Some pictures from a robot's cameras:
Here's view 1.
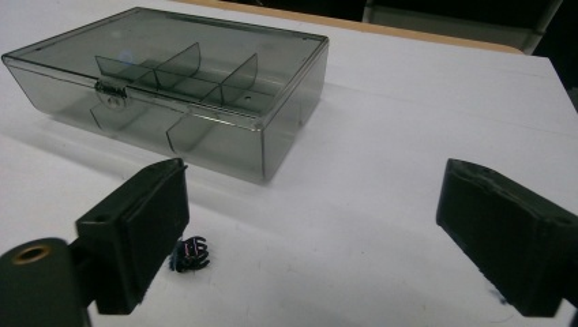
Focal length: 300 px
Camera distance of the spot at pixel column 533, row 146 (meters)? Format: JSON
{"value_m": 0.216}

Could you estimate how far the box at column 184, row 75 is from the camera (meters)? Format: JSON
{"value_m": 0.261}

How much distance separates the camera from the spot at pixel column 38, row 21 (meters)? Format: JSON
{"value_m": 0.368}

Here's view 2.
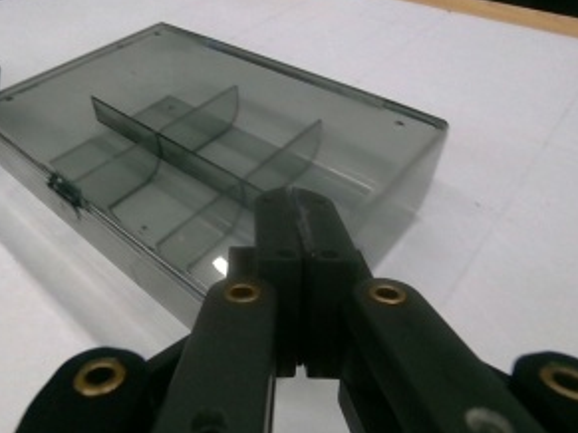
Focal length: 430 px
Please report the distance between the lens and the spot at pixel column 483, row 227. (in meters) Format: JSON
{"value_m": 0.206}

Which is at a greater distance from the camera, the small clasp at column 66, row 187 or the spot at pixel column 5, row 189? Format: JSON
{"value": "spot at pixel column 5, row 189"}

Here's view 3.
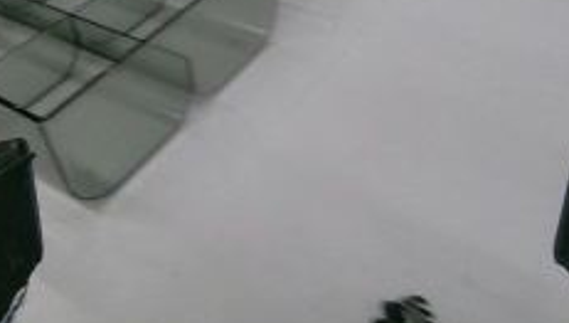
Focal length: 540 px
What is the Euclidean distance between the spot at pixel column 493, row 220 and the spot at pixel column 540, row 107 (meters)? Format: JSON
{"value_m": 0.062}

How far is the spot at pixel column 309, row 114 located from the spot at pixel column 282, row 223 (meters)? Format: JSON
{"value_m": 0.051}

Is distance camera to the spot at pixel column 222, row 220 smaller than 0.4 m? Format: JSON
{"value": true}

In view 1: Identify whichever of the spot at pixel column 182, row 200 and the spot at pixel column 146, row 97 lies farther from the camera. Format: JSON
{"value": "spot at pixel column 146, row 97"}

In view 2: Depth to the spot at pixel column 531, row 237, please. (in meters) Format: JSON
{"value_m": 0.202}

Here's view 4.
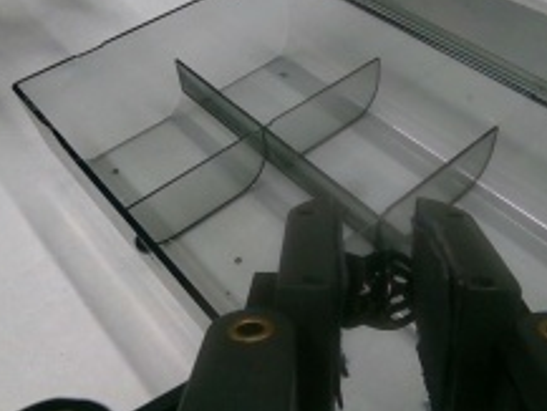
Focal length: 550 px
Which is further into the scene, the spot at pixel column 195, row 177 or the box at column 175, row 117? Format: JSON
{"value": "box at column 175, row 117"}

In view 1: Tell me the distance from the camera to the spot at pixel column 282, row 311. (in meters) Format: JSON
{"value_m": 0.126}

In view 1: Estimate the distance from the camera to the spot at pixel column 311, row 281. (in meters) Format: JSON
{"value_m": 0.136}

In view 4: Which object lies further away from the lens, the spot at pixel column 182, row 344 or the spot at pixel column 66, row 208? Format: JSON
{"value": "spot at pixel column 66, row 208"}

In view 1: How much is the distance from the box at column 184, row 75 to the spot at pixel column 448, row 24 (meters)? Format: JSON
{"value_m": 1.551}

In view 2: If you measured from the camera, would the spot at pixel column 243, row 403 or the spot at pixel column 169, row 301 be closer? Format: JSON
{"value": "spot at pixel column 243, row 403"}

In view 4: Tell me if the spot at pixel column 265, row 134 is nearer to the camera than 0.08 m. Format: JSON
{"value": false}

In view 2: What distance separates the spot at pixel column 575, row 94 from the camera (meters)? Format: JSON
{"value_m": 0.287}

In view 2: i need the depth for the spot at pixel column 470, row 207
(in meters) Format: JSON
{"value_m": 0.215}

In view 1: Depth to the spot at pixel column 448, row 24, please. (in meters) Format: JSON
{"value_m": 1.413}

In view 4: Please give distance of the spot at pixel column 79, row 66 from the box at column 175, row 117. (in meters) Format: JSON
{"value_m": 0.048}

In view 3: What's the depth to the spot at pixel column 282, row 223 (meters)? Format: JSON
{"value_m": 0.172}

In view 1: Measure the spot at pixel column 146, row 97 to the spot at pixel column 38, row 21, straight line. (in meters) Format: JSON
{"value_m": 0.345}

